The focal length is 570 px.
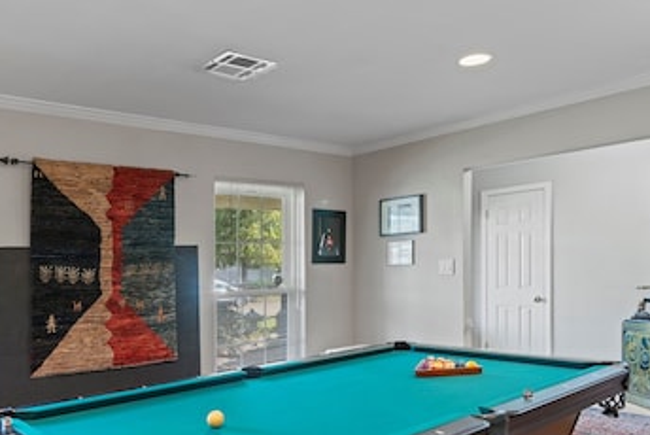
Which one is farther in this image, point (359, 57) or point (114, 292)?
point (114, 292)

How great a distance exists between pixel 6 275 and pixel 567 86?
3521 mm

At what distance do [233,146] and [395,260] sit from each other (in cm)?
168

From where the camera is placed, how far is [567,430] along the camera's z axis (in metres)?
2.66

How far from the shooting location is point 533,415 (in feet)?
6.90

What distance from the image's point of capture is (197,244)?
4.07 meters

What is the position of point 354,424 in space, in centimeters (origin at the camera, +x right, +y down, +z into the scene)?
(9, 69, 190)

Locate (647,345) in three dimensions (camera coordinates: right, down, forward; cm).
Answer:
(256, 104, 491)

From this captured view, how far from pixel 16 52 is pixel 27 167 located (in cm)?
92

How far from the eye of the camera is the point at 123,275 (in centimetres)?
359

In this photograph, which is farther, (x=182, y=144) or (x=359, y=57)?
(x=182, y=144)

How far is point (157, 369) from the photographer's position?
374 centimetres

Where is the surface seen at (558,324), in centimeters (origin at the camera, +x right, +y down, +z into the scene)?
(216, 101, 564)

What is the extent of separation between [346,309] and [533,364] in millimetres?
2337

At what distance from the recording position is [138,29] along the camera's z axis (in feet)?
7.89

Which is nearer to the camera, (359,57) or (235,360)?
(359,57)

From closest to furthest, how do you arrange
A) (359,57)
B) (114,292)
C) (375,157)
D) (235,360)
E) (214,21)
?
(214,21) → (359,57) → (114,292) → (235,360) → (375,157)

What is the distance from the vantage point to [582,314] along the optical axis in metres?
5.53

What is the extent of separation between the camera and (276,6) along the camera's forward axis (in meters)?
2.28

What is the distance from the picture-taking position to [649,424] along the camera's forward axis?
15.3ft

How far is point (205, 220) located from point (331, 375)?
1.86 meters

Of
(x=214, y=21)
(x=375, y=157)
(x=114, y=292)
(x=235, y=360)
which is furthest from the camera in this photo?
(x=375, y=157)

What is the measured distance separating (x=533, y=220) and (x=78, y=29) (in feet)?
15.4
